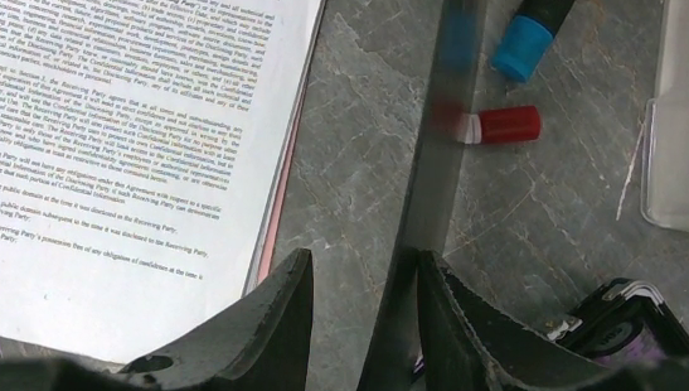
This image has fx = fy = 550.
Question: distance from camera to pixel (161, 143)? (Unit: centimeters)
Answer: Roughly 31.8 cm from the viewpoint.

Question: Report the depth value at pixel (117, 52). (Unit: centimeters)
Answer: Depth: 32.1 cm.

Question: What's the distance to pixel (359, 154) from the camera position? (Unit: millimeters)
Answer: About 327 mm from the camera.

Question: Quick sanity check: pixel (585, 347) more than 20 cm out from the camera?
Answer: Yes.

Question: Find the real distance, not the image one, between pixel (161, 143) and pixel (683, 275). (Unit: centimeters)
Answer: It's about 32.8 cm.

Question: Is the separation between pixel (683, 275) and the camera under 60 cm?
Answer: Yes.

